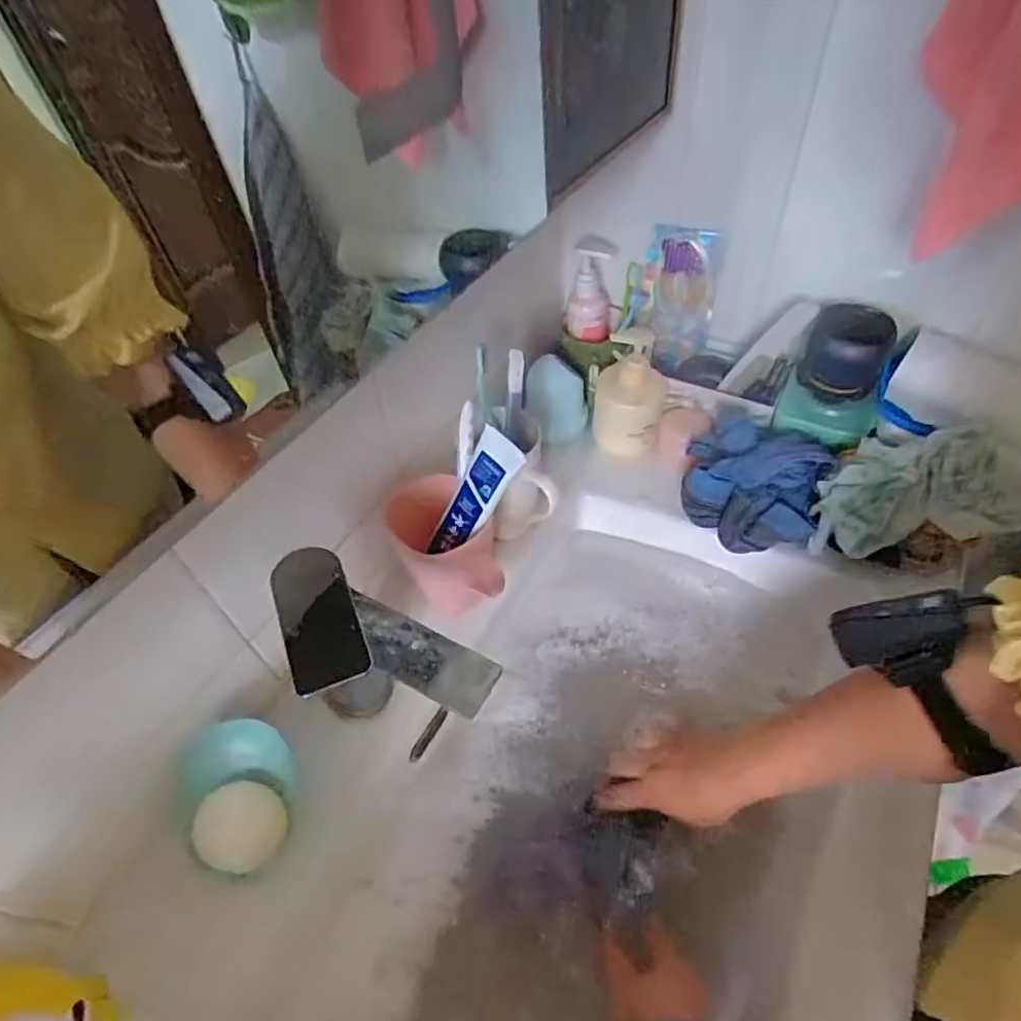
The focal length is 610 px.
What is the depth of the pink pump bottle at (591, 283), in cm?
68.7
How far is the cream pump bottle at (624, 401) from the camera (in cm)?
65.7
